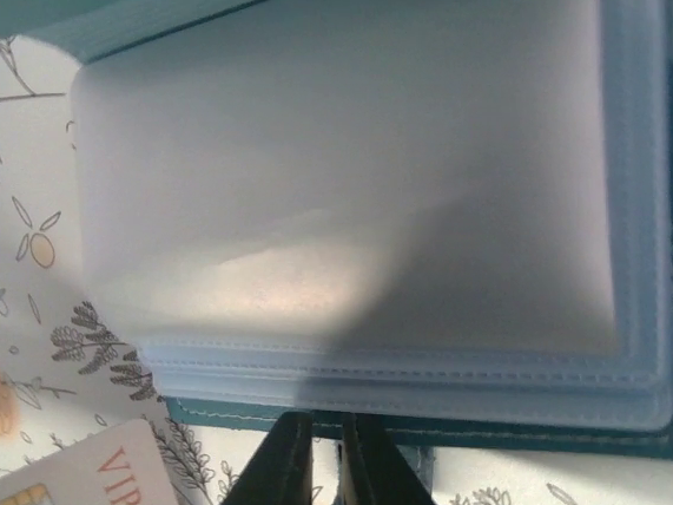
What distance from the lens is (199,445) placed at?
0.407 feet

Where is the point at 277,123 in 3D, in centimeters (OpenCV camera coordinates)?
(-1.0, -2.1, 8.4)

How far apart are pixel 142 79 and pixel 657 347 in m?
0.10

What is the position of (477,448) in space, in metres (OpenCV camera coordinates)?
(0.027, 0.037, 0.095)

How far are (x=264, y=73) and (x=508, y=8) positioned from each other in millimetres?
38

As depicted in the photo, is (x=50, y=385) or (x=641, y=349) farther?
(x=50, y=385)

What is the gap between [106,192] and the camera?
102mm

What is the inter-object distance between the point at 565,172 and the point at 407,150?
22mm

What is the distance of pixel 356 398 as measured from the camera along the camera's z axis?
93 millimetres

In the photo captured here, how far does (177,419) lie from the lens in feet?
0.41

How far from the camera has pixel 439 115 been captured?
0.242 feet

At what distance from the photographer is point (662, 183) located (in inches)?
2.71

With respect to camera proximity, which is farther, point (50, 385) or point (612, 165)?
point (50, 385)

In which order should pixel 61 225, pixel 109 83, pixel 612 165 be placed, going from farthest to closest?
pixel 61 225, pixel 109 83, pixel 612 165

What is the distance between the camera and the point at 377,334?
8.7 centimetres

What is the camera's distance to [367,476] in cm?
6.7

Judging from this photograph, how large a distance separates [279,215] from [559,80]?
0.05 meters

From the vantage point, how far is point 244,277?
92mm

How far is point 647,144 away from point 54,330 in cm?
14.2

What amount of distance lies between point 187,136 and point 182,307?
0.108 ft

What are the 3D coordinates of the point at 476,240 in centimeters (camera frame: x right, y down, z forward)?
(2.1, -0.2, 7.6)

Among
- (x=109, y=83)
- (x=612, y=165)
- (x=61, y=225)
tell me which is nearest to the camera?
(x=612, y=165)

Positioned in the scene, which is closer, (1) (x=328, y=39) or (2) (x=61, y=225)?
(1) (x=328, y=39)
